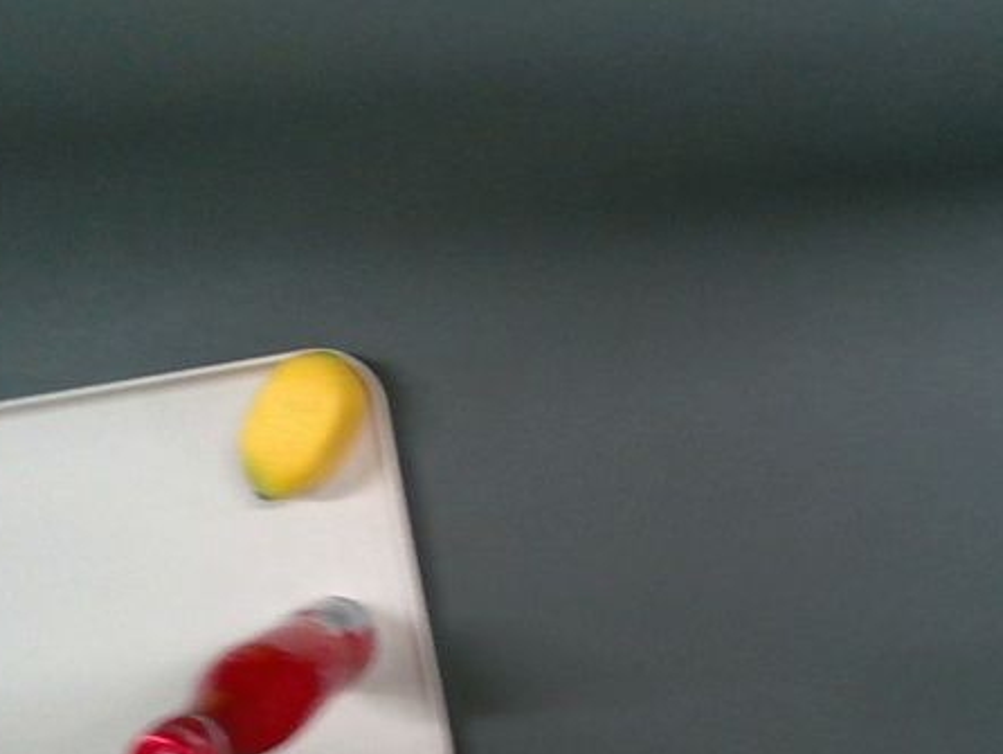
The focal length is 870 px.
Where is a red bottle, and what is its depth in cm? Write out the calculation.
Pixel: (261, 692)
Opposite edges: (218, 662), (287, 740)
Span in the image = sqrt((287 - 218)^2 + (740 - 662)^2) = 104 px
Physical span ≈ 4.4 cm
Distance = focal length * physical span / span in the image = 870 * 4.4 / 104 = 36.8 cm
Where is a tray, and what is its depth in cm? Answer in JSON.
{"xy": [86, 545], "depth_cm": 48.6}
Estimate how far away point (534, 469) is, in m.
0.486
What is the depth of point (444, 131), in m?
0.472
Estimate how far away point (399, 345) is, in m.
0.480
